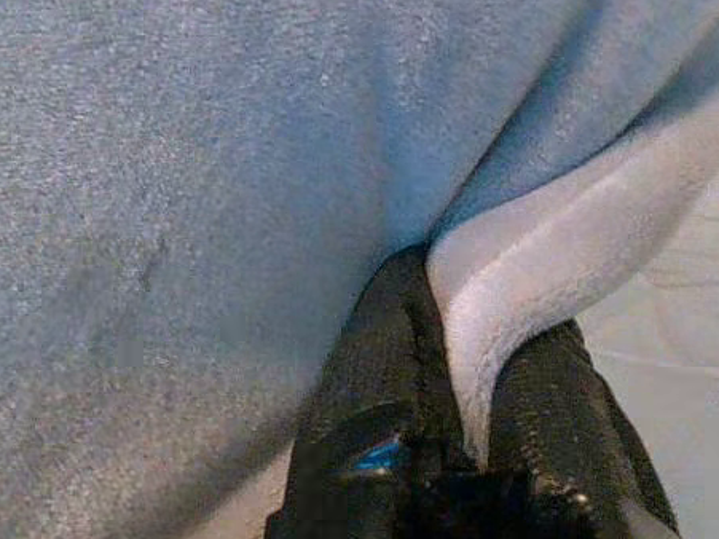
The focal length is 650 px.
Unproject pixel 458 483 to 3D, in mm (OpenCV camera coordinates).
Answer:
(9, 20, 62)

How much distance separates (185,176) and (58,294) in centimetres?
1.7

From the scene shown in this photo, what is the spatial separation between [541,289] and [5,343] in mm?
55

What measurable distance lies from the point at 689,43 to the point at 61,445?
0.271 ft

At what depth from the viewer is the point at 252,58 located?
6.6 centimetres

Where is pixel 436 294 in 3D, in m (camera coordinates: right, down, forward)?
(0.009, 0.003, 0.079)

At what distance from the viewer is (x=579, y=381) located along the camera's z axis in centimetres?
6.7

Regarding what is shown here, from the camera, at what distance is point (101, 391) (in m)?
0.070

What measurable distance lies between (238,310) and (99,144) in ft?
0.078

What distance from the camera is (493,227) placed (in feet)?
0.264

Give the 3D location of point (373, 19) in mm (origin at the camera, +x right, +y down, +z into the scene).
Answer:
(1, -26, 67)

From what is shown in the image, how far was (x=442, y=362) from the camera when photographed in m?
0.070

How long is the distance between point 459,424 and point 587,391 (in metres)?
0.014

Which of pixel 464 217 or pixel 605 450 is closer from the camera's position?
pixel 605 450

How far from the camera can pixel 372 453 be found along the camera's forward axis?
6.2 cm

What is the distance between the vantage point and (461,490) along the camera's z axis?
62 mm

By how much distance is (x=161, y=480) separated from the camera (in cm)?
7.5

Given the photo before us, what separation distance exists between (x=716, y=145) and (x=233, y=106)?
0.061 m

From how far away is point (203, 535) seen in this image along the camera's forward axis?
0.080m

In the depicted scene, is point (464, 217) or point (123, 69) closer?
point (123, 69)
